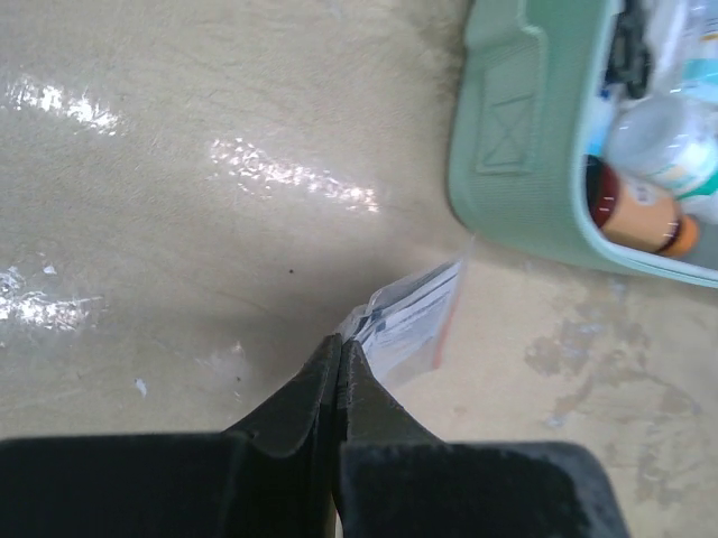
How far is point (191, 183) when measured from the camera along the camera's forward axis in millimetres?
181

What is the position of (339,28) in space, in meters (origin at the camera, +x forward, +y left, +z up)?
(0.196, 0.012, 0.110)

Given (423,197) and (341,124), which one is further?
(423,197)

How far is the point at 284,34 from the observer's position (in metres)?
0.19

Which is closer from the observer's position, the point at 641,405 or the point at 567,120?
the point at 567,120

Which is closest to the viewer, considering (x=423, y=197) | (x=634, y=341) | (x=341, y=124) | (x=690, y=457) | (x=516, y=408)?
(x=341, y=124)

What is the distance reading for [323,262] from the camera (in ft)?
0.69

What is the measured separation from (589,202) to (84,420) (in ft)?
0.82

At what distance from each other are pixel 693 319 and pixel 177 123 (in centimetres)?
39.5

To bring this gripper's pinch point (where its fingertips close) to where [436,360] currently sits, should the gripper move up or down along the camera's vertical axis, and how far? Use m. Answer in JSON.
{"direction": "down", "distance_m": 0.025}

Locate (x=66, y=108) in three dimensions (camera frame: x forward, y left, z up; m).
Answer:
(0.159, 0.110, 0.061)

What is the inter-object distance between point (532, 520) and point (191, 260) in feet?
0.59

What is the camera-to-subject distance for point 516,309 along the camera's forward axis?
0.876 ft

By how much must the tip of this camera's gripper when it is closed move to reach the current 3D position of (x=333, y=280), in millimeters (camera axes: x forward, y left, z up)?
(65, 8, 20)

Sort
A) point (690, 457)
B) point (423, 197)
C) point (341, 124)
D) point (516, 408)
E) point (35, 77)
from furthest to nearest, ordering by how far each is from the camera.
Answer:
point (690, 457) → point (516, 408) → point (423, 197) → point (341, 124) → point (35, 77)

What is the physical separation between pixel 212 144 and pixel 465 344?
17.1 cm

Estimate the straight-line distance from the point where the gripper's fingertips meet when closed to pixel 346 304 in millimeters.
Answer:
70

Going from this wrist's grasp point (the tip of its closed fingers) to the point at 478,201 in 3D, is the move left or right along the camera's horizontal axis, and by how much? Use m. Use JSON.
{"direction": "right", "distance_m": 0.062}

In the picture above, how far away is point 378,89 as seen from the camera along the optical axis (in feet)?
0.68

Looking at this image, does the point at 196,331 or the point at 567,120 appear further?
the point at 196,331

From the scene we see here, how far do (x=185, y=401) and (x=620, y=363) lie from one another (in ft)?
0.97

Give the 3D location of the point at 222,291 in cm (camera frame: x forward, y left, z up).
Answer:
(19.2, 6.3, -0.9)

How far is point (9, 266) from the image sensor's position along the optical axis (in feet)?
0.52

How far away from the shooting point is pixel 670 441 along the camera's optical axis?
1.188 ft

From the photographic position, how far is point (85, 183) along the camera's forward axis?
165mm

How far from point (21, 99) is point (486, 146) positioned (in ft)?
0.60

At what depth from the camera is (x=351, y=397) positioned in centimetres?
9.1
